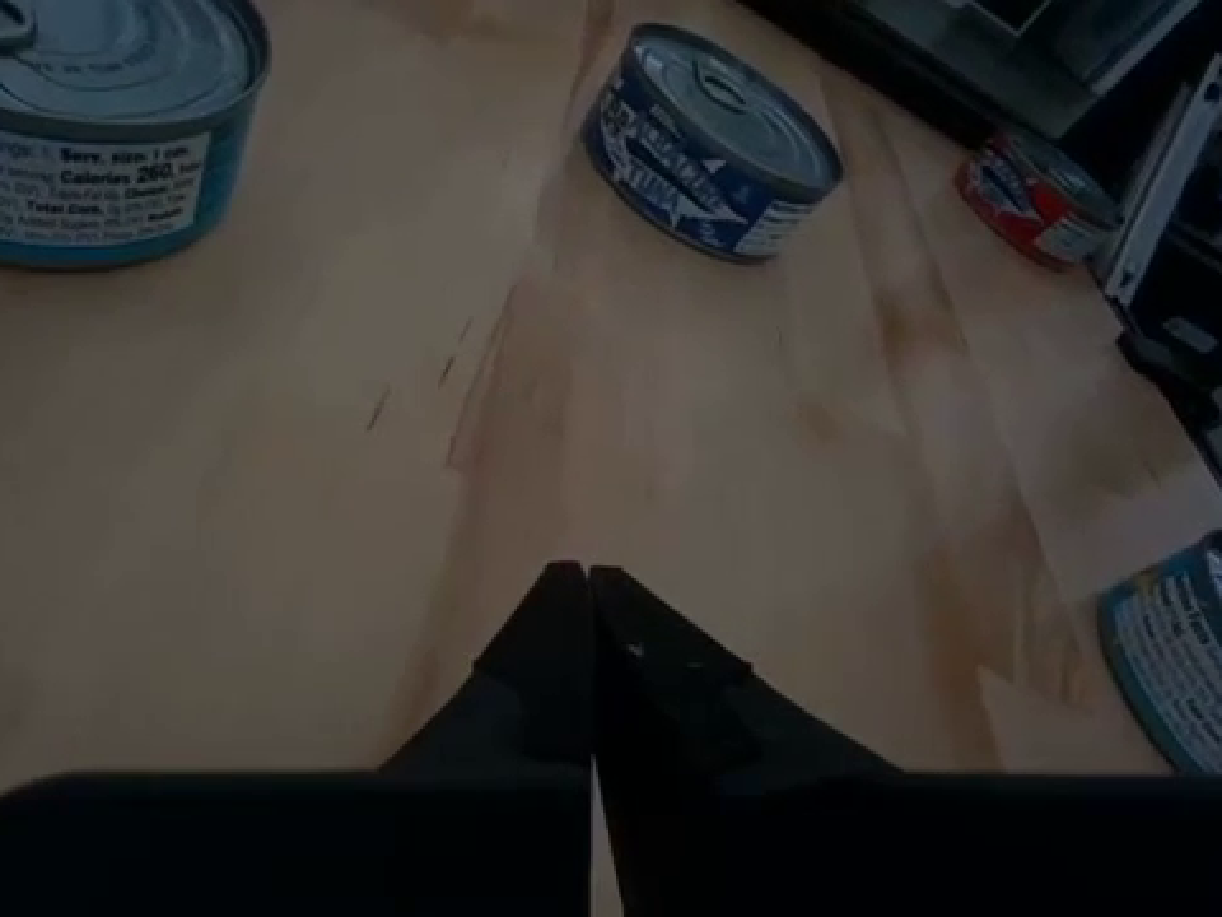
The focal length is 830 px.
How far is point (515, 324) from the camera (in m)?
0.203
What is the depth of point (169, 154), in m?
0.143
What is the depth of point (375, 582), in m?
0.141
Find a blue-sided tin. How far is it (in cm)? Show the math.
Location: (711, 154)
Edge pixels: (610, 79), (803, 217)
Apparent span = √((803 - 610)² + (217 - 79)²) = 237 px
Actual span ≈ 7.6 cm
Distance = focal length · actual span / apparent span = 830 · 7.6 / 237 = 26.6 cm
